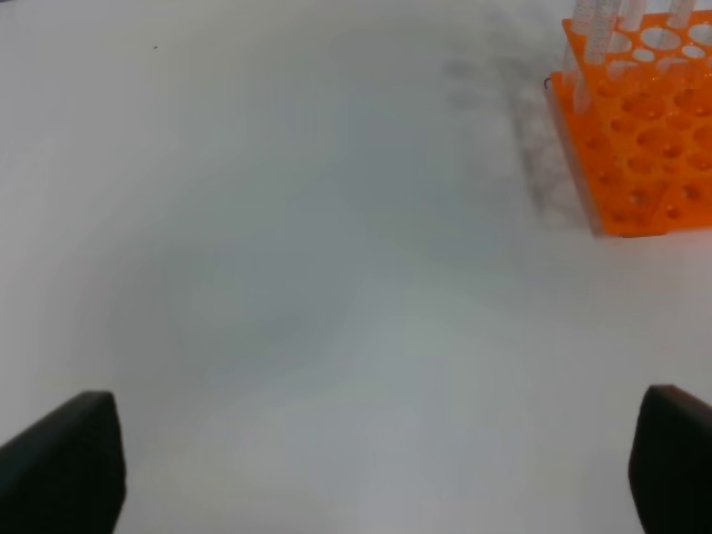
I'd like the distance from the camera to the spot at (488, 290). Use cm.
34.9 centimetres
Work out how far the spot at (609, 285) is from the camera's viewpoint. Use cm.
35.3 centimetres
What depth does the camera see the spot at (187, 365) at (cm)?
32.1 centimetres
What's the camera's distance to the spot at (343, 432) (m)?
0.300 metres
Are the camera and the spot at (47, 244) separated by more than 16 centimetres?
yes
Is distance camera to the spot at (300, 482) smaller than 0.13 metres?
no
